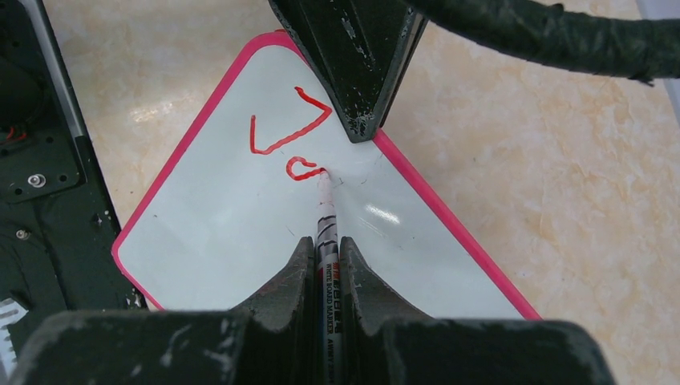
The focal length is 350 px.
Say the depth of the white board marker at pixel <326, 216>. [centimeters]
The camera is 15.1 centimeters from the white board marker at pixel <326, 216>.

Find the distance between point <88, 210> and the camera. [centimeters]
It's 34.7 centimeters away.

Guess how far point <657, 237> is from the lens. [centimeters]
Around 45.2 centimeters.

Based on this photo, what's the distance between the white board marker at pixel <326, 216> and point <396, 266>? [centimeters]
I'd say 7.0 centimeters.

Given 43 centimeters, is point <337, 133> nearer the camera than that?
yes

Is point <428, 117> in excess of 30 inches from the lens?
no

